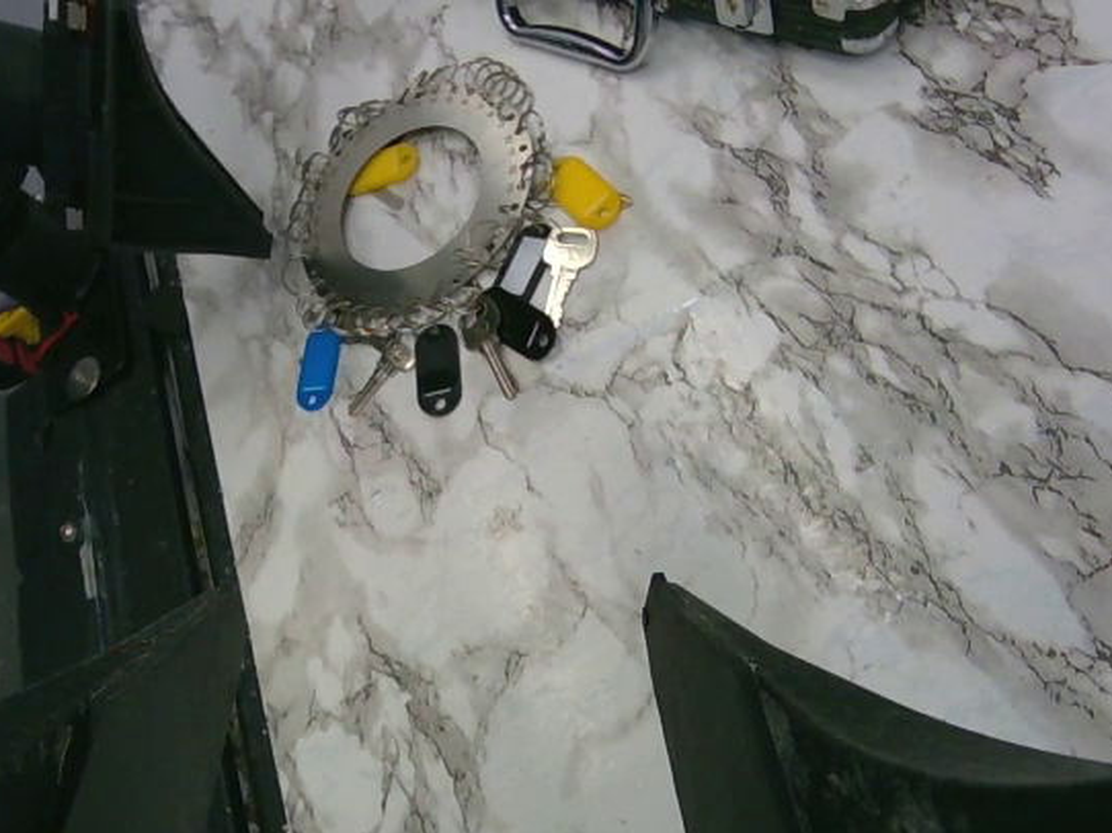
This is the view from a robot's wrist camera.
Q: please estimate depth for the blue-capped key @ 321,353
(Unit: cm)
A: 41.8
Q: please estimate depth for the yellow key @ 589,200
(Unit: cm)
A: 37.2
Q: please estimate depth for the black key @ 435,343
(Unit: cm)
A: 38.6
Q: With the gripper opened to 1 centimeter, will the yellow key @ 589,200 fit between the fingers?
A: nope
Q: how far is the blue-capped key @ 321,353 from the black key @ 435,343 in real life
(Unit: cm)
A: 6.9
